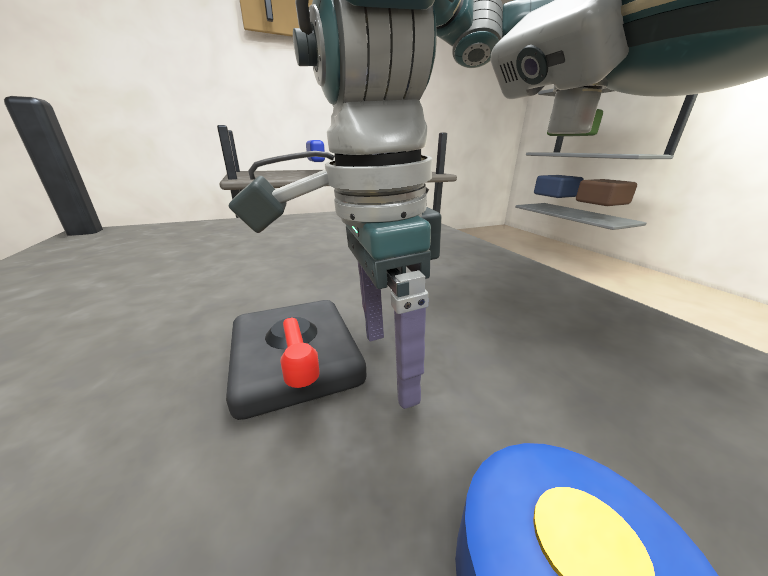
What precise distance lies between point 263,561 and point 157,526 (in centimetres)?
7.0

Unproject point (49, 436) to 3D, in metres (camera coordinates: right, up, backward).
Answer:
(-0.255, -0.113, -0.222)

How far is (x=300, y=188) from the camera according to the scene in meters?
0.182

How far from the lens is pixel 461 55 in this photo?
0.510m

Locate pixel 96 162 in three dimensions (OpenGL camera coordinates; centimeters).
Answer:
(-234.5, 102.4, -237.6)

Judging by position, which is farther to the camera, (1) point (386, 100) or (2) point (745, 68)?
(2) point (745, 68)

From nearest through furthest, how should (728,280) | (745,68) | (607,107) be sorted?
(745,68) < (728,280) < (607,107)

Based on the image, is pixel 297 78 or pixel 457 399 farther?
pixel 297 78

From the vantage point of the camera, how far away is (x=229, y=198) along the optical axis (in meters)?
2.838

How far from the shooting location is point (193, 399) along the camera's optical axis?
25.6cm

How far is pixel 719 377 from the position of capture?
287 mm

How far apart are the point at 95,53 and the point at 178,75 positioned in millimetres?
506

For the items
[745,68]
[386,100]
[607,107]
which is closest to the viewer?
[386,100]

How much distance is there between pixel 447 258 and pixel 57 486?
56.0cm

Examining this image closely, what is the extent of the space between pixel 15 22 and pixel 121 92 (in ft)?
1.928

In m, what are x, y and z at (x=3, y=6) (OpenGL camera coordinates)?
(-2.493, 1.844, -1.908)

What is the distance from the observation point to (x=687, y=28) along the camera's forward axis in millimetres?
247

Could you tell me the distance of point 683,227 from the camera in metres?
2.484

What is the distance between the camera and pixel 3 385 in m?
0.269

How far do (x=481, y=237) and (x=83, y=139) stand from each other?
3.887 meters

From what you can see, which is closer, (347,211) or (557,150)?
(347,211)

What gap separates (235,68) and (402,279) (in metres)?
3.213

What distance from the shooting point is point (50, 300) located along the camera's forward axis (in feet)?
1.364
